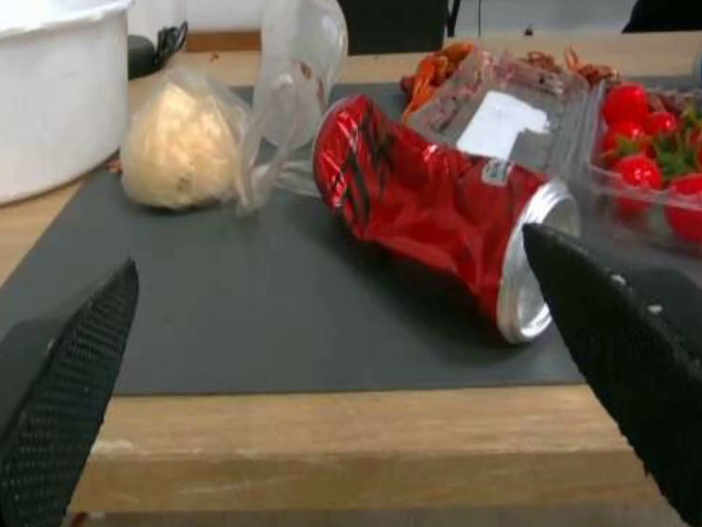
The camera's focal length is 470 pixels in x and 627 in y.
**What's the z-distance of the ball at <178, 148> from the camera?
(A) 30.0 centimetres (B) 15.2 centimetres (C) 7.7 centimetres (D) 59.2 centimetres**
(A)

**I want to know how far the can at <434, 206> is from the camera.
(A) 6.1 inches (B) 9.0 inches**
(B)

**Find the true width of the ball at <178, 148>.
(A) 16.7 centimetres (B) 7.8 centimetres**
(B)

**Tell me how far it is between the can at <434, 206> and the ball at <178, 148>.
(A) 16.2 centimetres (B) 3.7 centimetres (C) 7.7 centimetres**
(A)

